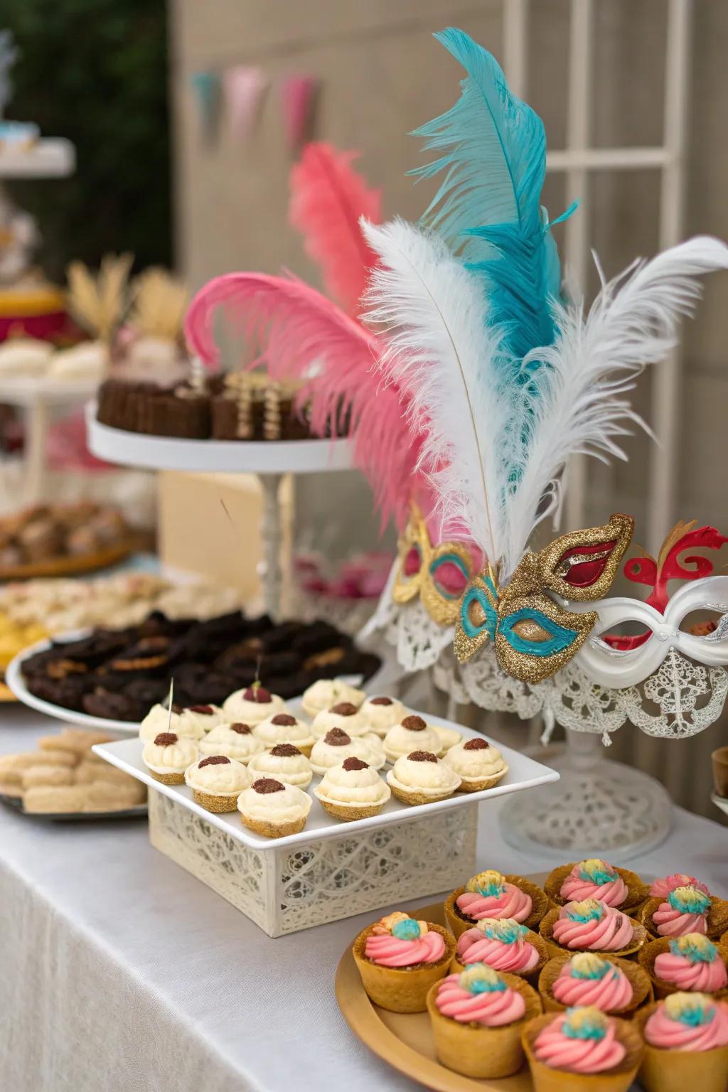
camera depth of the mini cupcake in cookie cup at 481,1020 (centimeters)	104.3
the spot at 440,340 depth estimate (centimeters)	123.8
camera range to the pink frosting swirl at 577,1048 (centimeters)	100.8
the mini tart shell at 481,1037 range from camera (centimeters)	103.8
